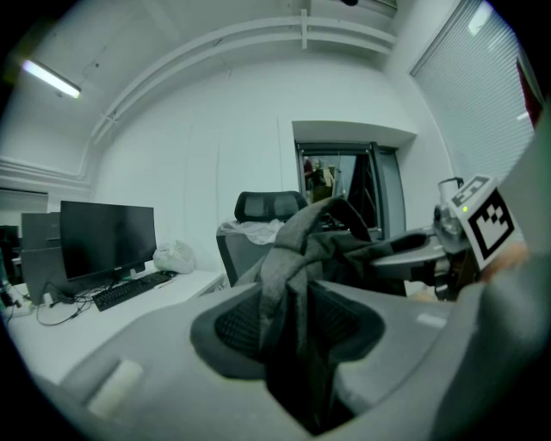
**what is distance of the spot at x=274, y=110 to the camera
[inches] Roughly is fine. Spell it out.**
thirty-six inches

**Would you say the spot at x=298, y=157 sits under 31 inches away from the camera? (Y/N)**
N

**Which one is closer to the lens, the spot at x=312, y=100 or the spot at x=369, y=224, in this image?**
the spot at x=312, y=100

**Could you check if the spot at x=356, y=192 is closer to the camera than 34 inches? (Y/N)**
N

